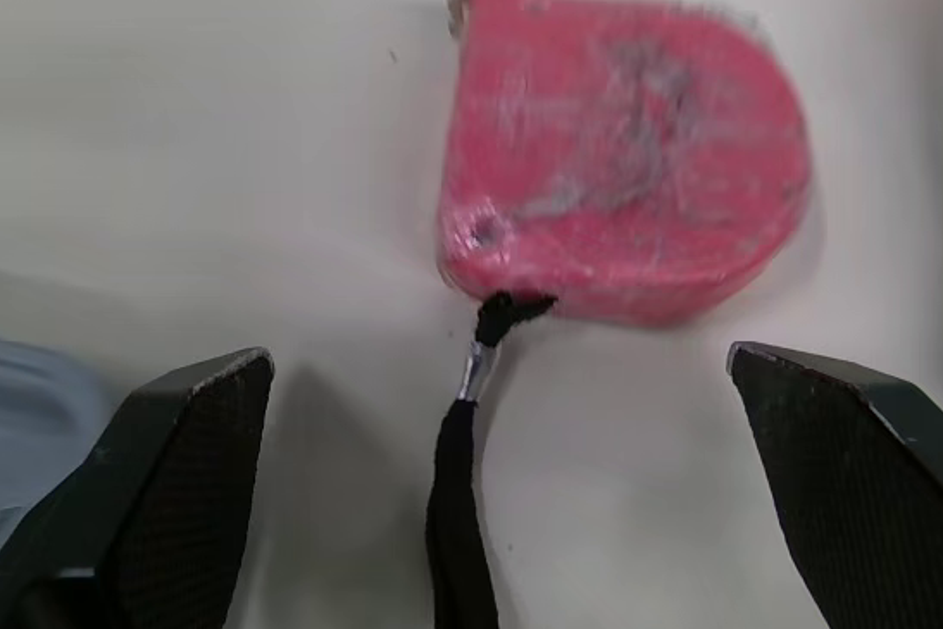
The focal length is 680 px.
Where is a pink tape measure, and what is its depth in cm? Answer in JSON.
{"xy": [623, 157], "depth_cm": 10.5}
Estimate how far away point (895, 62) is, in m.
0.131
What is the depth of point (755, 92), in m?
0.110
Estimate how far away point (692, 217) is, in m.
0.102
